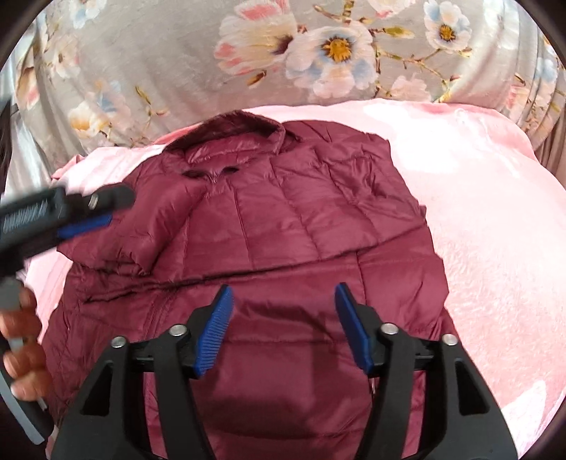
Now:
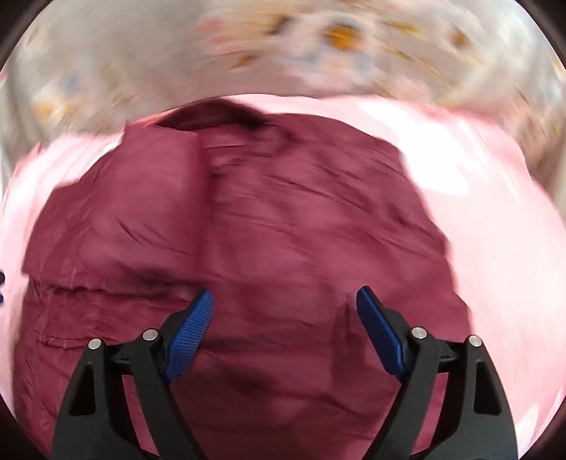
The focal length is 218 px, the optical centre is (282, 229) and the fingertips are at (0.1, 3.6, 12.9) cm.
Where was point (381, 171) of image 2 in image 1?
[367, 158]
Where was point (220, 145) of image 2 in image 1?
[240, 149]
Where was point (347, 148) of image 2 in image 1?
[341, 143]
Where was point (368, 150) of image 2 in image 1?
[358, 143]
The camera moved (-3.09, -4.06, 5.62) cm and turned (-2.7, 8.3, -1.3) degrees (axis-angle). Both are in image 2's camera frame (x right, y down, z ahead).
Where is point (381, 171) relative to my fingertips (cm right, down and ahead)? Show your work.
Match in image 1: (367, 158)
Lens distortion: significant, but it mostly cancels in the depth
With the camera's turn undone = (367, 158) rotated by (2.7, -8.3, 1.3) degrees = (335, 151)
Disparity in x = 335 − 381 = -46 px
Pixels from centre = 335 − 282 = 53 px
Depth = (focal length × move right − pixels from centre × move ahead) ÷ disparity = (218 × (-3.09) − 53 × 5.62) ÷ (-46) = (-673.62 − 297.86) ÷ (-46) = -971.48 ÷ (-46) = 21.1 cm
Right of the camera ≈ 10.7 cm
Down from the camera ≈ -6.3 cm
From the fingertips = (right, down, depth) − fingertips = (10.7, -6.3, 21.1) − (0.1, 3.6, 12.9) = (10.6, -9.9, 8.2) cm
Between the fingers? no
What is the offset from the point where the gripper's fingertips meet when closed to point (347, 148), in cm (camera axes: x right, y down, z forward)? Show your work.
Match in image 1: (341, 143)
Lens distortion: small
With the camera's turn undone = (341, 143) rotated by (2.7, -8.3, 1.3) degrees = (311, 135)
Disparity in x = 311 − 347 = -36 px
Pixels from centre = 311 − 282 = 29 px
Depth = (focal length × move right − pixels from centre × move ahead) ÷ disparity = (218 × (-3.09) − 29 × 5.62) ÷ (-36) = (-673.62 − 162.98) ÷ (-36) = -836.6 ÷ (-36) = 23.2 cm
Right of the camera ≈ 7.6 cm
Down from the camera ≈ -9.4 cm
From the fingertips = (right, down, depth) − fingertips = (7.6, -9.4, 23.2) − (0.1, 3.6, 12.9) = (7.5, -13.0, 10.3) cm
Between the fingers? no
